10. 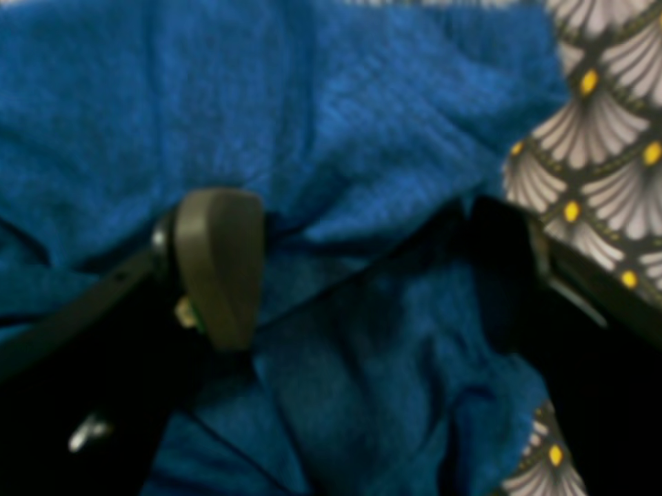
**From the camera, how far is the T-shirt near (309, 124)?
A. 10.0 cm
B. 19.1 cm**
A.

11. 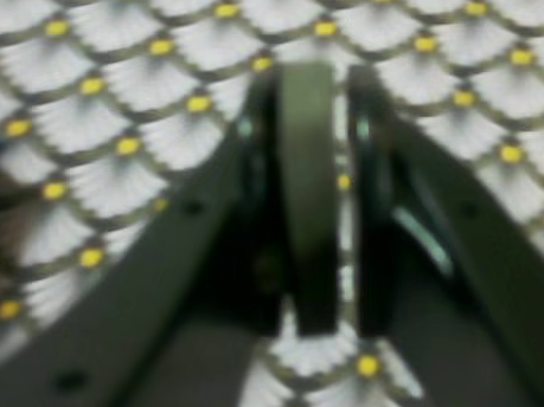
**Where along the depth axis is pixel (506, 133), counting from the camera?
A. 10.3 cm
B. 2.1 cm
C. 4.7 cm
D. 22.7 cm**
D.

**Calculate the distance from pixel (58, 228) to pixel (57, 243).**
0.5 cm.

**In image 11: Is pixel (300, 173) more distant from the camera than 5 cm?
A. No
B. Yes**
B.

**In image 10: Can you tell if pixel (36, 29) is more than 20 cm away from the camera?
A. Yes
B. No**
B.

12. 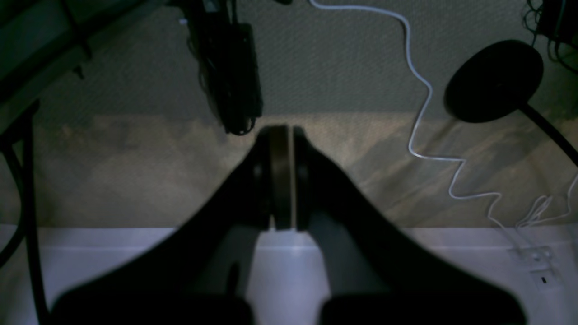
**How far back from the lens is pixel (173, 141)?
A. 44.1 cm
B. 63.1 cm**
B.

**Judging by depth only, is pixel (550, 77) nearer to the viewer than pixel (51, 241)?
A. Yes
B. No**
A.

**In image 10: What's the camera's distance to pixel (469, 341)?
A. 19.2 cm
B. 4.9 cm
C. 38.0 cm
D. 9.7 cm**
D.

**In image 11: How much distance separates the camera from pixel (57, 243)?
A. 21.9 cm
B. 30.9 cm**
A.

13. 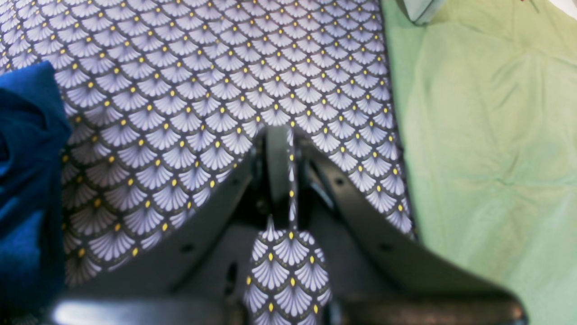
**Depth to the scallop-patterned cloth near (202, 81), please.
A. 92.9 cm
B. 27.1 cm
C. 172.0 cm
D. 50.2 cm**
B.

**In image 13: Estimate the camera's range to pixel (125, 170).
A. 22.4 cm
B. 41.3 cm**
A.

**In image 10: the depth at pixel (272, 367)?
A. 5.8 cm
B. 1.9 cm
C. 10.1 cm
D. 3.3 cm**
C.

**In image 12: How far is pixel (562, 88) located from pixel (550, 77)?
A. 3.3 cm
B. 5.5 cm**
B.

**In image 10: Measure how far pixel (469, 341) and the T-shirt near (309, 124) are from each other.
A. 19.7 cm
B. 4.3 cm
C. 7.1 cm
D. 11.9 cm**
C.

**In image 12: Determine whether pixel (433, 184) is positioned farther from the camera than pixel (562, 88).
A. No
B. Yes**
B.

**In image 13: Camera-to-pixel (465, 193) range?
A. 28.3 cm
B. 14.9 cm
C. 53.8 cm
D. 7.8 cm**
A.

